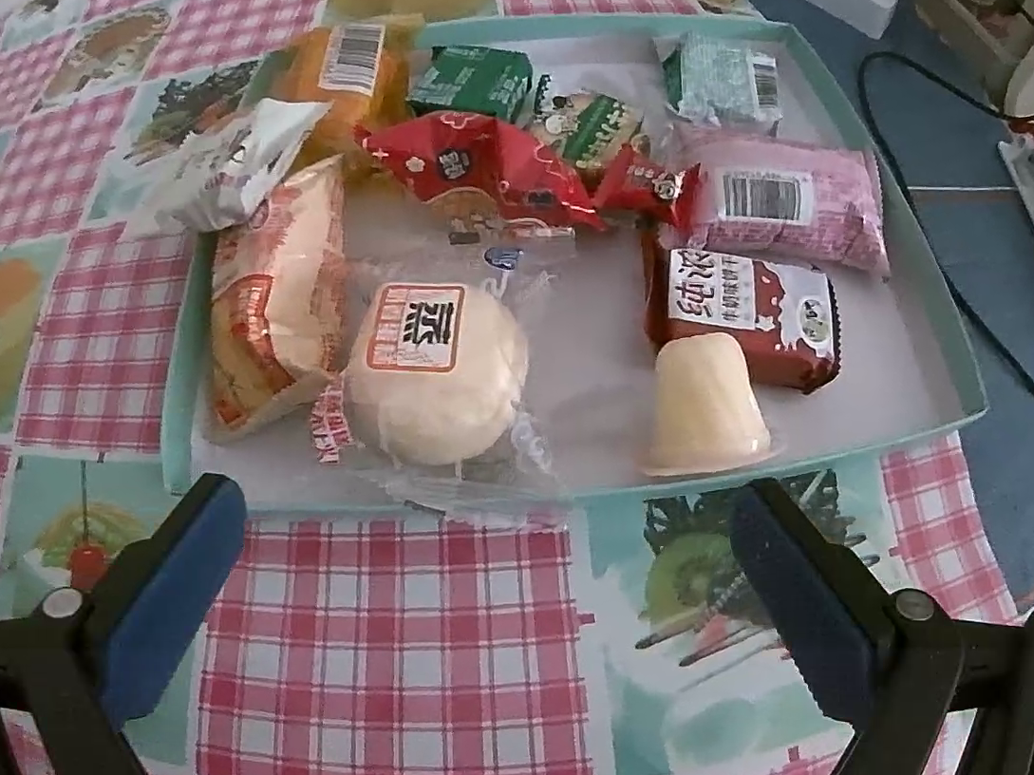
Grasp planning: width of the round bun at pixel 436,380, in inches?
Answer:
Probably around 1.9 inches.
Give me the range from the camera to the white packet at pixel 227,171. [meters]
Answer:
Its depth is about 0.182 meters.
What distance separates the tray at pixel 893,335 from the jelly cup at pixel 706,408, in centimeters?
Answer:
Just about 11.9 centimeters.
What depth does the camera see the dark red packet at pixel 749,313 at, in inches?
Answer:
Approximately 7.2 inches.
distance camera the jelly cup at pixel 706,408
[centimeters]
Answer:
Close to 15.5 centimeters.
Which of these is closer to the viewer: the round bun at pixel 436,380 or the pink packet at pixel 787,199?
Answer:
The round bun is closer.
